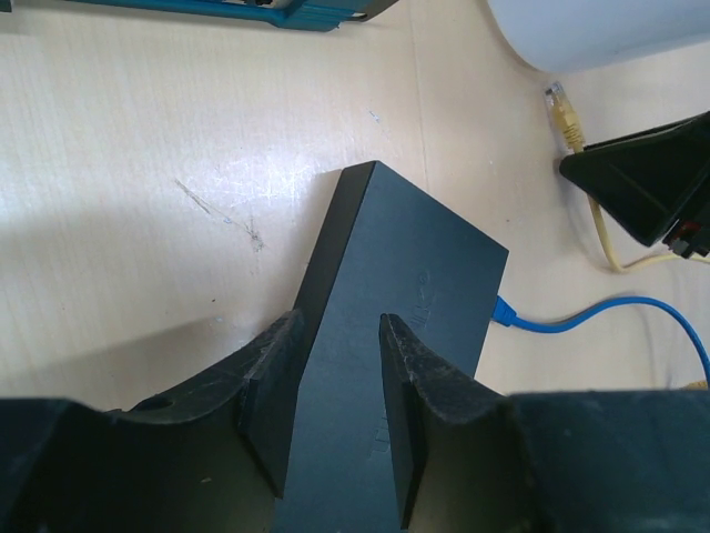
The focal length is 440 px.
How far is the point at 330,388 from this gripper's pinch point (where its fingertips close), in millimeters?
37

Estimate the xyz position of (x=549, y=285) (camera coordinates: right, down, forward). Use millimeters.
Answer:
(134, 9, 301)

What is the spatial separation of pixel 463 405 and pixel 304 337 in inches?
4.27

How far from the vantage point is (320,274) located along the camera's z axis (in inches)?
7.05

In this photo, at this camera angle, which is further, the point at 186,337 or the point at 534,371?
the point at 534,371

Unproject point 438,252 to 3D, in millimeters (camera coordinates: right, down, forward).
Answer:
(37, -9, 201)

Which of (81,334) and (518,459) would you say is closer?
(518,459)

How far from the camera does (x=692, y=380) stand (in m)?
0.477

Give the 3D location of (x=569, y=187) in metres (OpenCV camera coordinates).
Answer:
(0.151, -0.061, 0.308)

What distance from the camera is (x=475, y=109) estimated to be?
0.810 feet

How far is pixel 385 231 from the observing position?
0.183 metres

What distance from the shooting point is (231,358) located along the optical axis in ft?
0.330

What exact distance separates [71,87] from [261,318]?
10.2 centimetres

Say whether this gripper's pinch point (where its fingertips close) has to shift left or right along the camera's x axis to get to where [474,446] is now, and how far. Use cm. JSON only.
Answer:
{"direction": "right", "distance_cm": 1.8}

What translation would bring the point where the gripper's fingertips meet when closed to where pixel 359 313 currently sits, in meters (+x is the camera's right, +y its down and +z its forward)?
(0.007, 0.000, 0.028)

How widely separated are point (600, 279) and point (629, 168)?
0.118 meters

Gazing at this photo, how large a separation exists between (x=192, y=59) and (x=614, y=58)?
0.218 metres

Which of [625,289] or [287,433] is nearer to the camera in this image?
[287,433]

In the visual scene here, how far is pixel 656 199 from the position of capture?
0.243m

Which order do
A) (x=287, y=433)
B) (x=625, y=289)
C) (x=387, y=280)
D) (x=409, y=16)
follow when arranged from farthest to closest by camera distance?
(x=625, y=289) > (x=409, y=16) > (x=387, y=280) > (x=287, y=433)

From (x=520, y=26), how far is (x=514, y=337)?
0.183 metres

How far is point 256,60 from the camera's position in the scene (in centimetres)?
17.2

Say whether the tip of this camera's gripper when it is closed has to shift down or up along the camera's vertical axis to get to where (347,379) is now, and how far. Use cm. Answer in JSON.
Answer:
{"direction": "down", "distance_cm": 2.7}

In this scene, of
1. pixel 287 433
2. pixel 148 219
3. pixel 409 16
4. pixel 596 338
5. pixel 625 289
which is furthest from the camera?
pixel 625 289

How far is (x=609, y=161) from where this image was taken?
0.260m

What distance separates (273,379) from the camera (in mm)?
108
